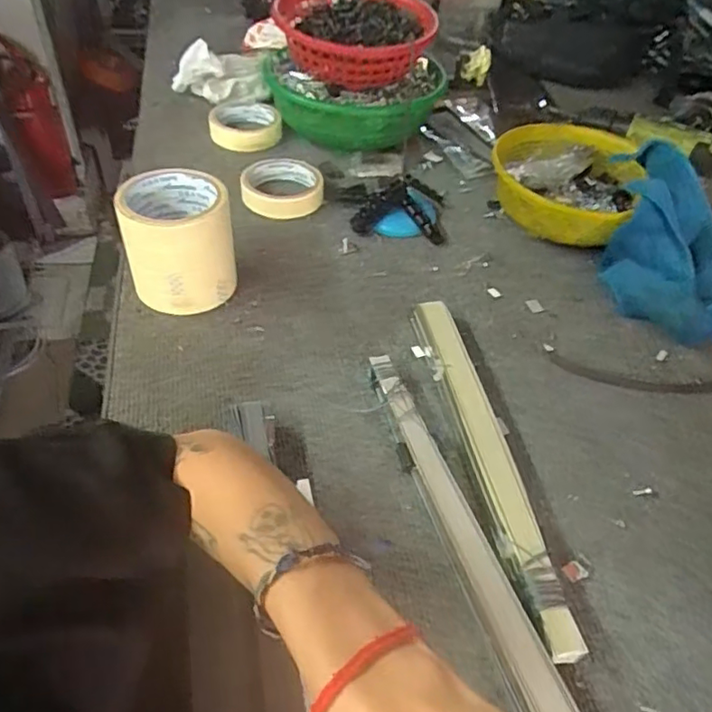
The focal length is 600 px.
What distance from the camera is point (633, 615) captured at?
0.39 meters

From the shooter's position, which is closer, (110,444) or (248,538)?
(248,538)

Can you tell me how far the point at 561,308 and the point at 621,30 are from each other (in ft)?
2.37

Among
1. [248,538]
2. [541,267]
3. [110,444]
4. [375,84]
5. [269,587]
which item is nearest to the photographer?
[269,587]

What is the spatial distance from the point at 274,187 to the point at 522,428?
41.1 centimetres

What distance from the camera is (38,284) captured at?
1.91m

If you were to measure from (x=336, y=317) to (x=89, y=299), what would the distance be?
1621 mm

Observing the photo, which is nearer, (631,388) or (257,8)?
(631,388)

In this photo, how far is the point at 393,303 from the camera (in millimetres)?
591

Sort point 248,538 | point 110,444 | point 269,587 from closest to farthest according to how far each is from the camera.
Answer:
point 269,587
point 248,538
point 110,444

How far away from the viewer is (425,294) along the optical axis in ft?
1.97

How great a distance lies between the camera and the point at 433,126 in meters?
0.87

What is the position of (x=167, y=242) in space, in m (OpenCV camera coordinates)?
(-0.155, -0.092, 0.498)

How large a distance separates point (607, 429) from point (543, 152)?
0.37 m

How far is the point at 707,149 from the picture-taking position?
811 mm

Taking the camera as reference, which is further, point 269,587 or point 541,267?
point 541,267

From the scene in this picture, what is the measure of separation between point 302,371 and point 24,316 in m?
1.52

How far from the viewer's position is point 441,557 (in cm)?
40.2

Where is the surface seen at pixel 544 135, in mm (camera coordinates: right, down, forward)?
(230, -268, 746)

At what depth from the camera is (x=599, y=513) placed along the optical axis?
0.44 m

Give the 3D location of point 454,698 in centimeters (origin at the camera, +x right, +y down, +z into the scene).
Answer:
(3.0, 10.3, 17.4)

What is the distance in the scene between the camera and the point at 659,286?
1.973ft
